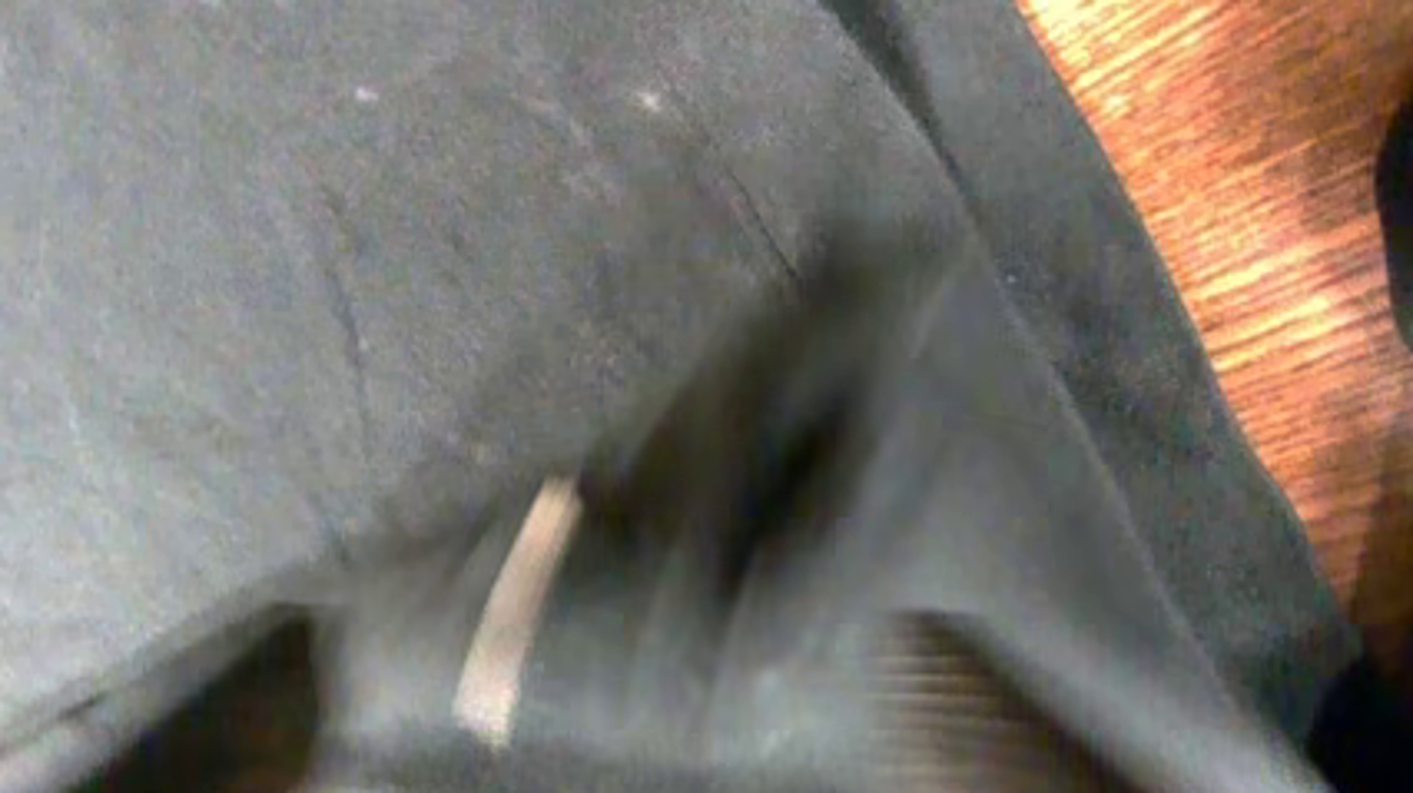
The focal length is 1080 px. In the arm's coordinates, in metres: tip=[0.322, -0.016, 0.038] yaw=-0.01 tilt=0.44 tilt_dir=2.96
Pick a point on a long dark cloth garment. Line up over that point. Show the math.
Long dark cloth garment: at (260, 64)
Where the gripper would land: (775, 421)
Gap right in the picture ~ -0.082 m
Gap up in the picture ~ 0.038 m
Picture right, in the arm's axes = (cos(yaw), sin(yaw)) = (cos(-0.01), sin(-0.01)) = (1.000, -0.010)
Picture up, in the arm's axes = (-sin(yaw), cos(yaw)) = (0.010, 1.000)
Move = gap right * picture right + gap up * picture up = -0.082 * (1.000, -0.010) + 0.038 * (0.010, 1.000) = (-0.082, 0.039) m
Target = tip + move = (0.322, -0.016) + (-0.082, 0.039) = (0.240, 0.023) m
Distance to move = sqrt((-0.082)**2 + 0.039**2) = 0.091 m
Lined up already (within 0.02 m)? 0.091 >= 0.02, so no
